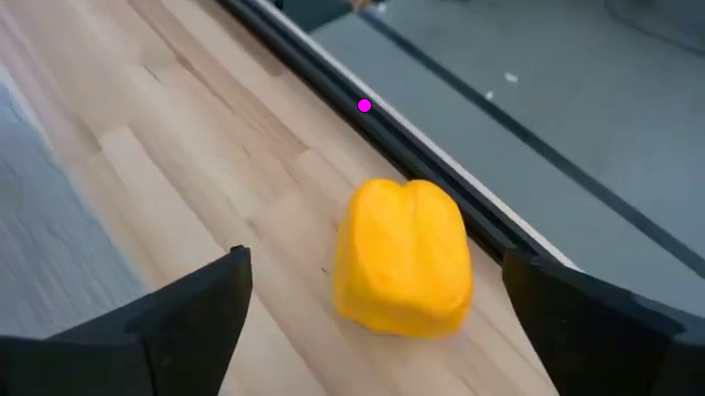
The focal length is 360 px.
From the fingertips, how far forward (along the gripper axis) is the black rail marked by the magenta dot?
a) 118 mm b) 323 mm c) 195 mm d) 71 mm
c
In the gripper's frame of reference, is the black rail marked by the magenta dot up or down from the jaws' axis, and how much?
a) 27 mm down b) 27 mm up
b
